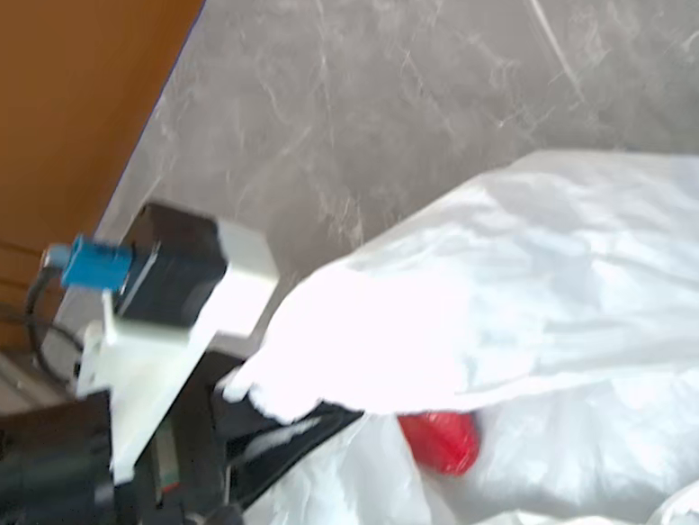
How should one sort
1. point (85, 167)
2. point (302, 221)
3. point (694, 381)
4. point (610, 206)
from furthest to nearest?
point (85, 167) > point (302, 221) > point (694, 381) > point (610, 206)

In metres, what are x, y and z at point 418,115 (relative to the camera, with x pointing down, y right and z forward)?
(-0.120, 0.061, 0.522)

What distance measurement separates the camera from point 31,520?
10.42 inches

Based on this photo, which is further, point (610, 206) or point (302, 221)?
point (302, 221)

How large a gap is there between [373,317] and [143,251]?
0.083 meters

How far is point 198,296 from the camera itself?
23.5 cm

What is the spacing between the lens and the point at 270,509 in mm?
376

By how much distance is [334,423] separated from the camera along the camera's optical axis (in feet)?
1.074

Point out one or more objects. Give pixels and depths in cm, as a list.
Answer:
- red fruit (439, 444): 41.3 cm
- open bag (645, 275): 16.8 cm

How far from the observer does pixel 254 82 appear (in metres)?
0.660

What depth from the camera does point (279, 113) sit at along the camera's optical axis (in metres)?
0.625

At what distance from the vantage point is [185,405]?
0.930 ft

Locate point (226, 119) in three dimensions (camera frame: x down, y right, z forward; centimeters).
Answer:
(-14.2, -12.1, 67.0)

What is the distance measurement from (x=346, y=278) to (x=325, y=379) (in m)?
0.030

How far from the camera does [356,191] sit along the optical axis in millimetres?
543

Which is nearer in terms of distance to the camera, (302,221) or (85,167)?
(302,221)

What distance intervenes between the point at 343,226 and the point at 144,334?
0.317 m

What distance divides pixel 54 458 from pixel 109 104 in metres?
0.567
